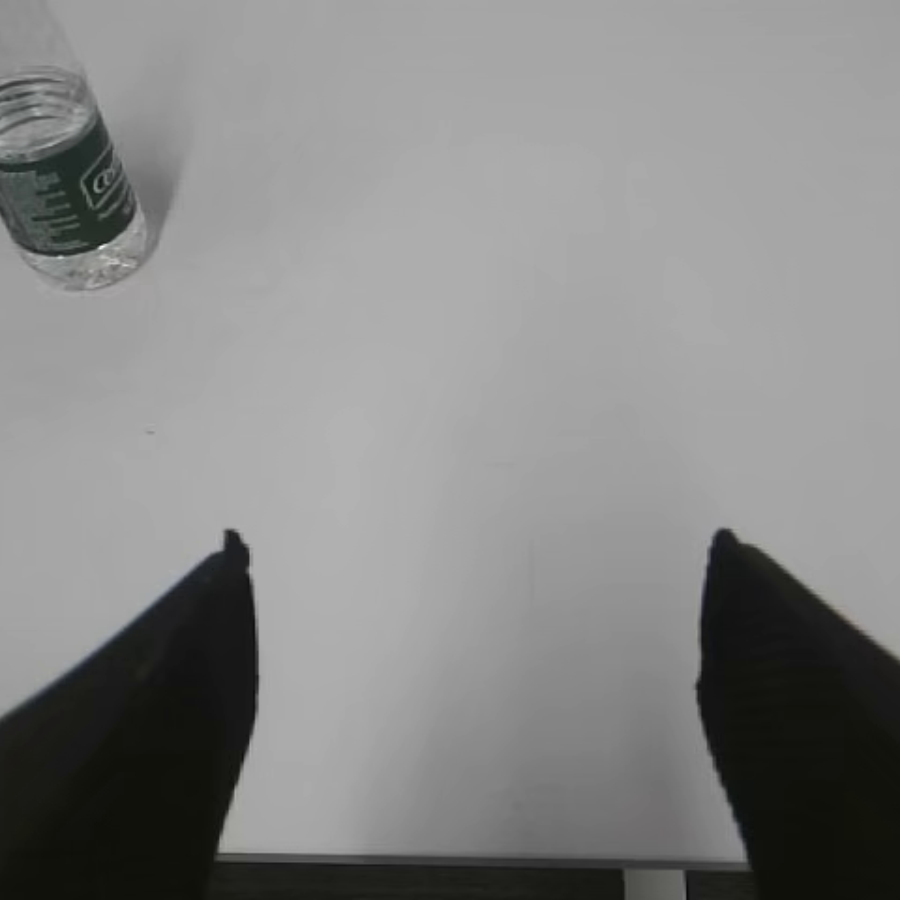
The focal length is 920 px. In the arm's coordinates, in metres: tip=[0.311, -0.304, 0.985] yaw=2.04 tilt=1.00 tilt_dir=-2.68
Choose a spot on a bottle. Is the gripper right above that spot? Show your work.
Bottle: pixel (49, 158)
Going straight down, the gripper lands at: (465, 850)
Offset right in the image ≈ -0.172 m
Offset up in the image ≈ 0.256 m
Image right, in the arm's axes = (cos(yaw), sin(yaw)) = (cos(2.04), sin(2.04)) = (-0.452, 0.892)
Image up, in the arm's axes = (-sin(yaw), cos(yaw)) = (-0.892, -0.452)
Move = offset right * image right + offset up * image up = -0.172 * (-0.452, 0.892) + 0.256 * (-0.892, -0.452) = (-0.151, -0.269) m
Goal = tip + move = (0.311, -0.304) + (-0.151, -0.269) = (0.160, -0.573) m
Distance to move = sqrt((-0.151)^2 + (-0.269)^2) = 0.308 m
Lined up (within 0.02 m)? 0.308 >= 0.02, so no
